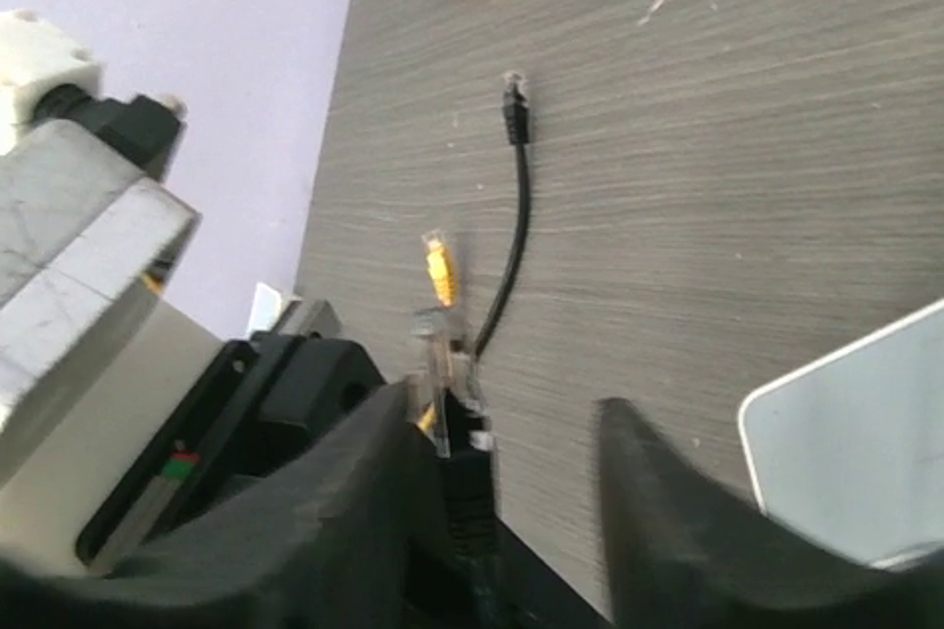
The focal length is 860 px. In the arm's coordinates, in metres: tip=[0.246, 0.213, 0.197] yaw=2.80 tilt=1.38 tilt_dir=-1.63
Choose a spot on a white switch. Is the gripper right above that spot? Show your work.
White switch: pixel (927, 420)
Where the gripper would land: (501, 410)
Error right in the picture ~ -0.013 m (measured parallel to the ground, though from here the point appears right of the landing spot)
Error up in the picture ~ 0.021 m
Picture right, in the arm's axes = (cos(yaw), sin(yaw)) = (cos(2.80), sin(2.80)) = (-0.942, 0.335)
Picture up, in the arm's axes = (-sin(yaw), cos(yaw)) = (-0.335, -0.942)
Move = error right * picture right + error up * picture up = -0.013 * (-0.942, 0.335) + 0.021 * (-0.335, -0.942) = (0.005, -0.024) m
New position = tip + move = (0.246, 0.213) + (0.005, -0.024) = (0.251, 0.189) m
Distance to move = sqrt(0.005**2 + (-0.024)**2) = 0.025 m
Lined up (within 0.02 m)? 0.025 >= 0.02, so no
